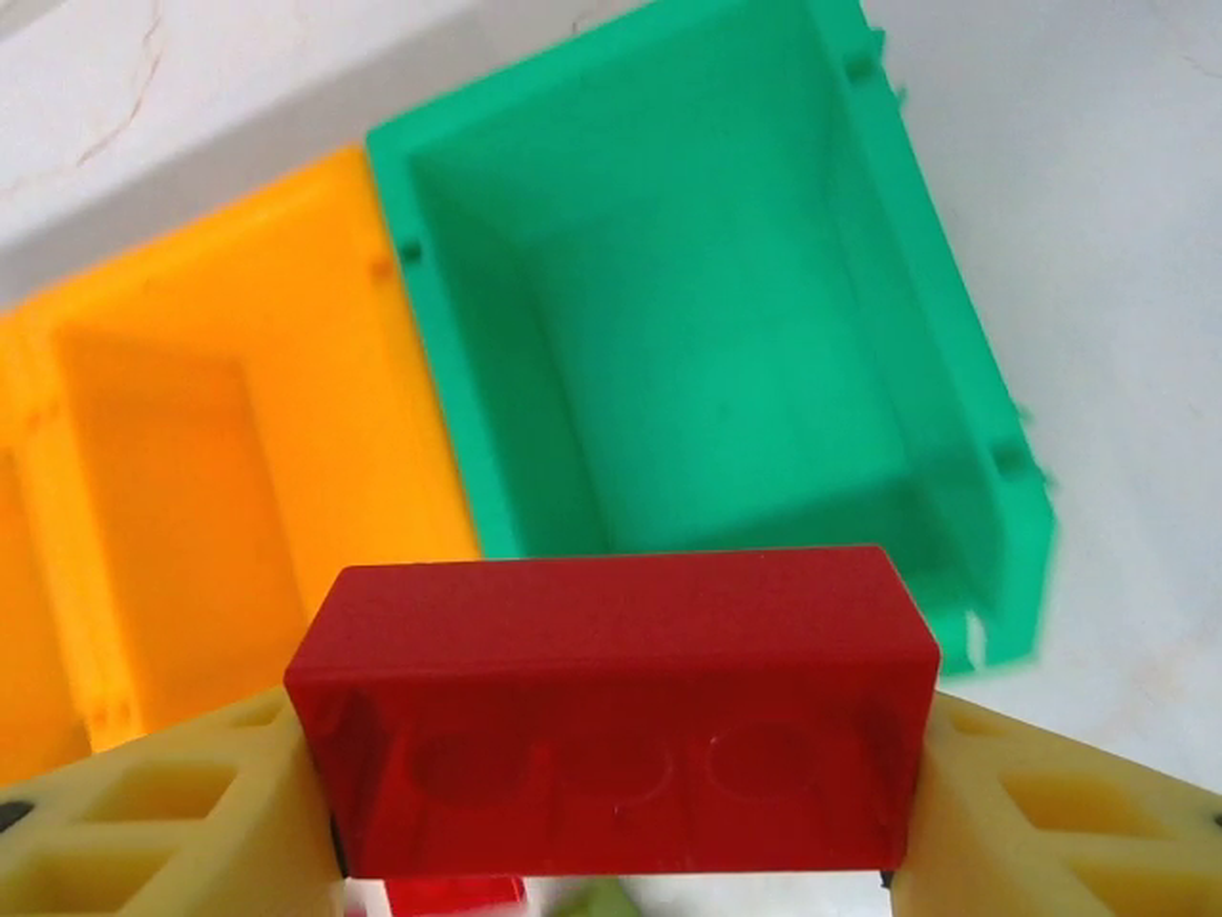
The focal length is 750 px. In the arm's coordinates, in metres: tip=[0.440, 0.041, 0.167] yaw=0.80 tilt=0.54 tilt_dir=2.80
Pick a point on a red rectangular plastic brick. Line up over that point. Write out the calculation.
Red rectangular plastic brick: at (611, 707)
Going straight down, the gripper lands at: (618, 726)
Offset right in the picture ≈ 0.004 m
Offset up in the picture ≈ 0.010 m
Picture right, in the arm's axes = (cos(yaw), sin(yaw)) = (cos(0.80), sin(0.80)) = (0.697, 0.717)
Picture up, in the arm's axes = (-sin(yaw), cos(yaw)) = (-0.717, 0.697)
Move = offset right * picture right + offset up * picture up = 0.004 * (0.697, 0.717) + 0.010 * (-0.717, 0.697) = (-0.004, 0.010) m
Goal = tip + move = (0.440, 0.041) + (-0.004, 0.010) = (0.436, 0.051) m
Length of the move = sqrt((-0.004)^2 + 0.010^2) = 0.011 m
Lined up already (within 0.02 m)? 0.011 < 0.02, so yes
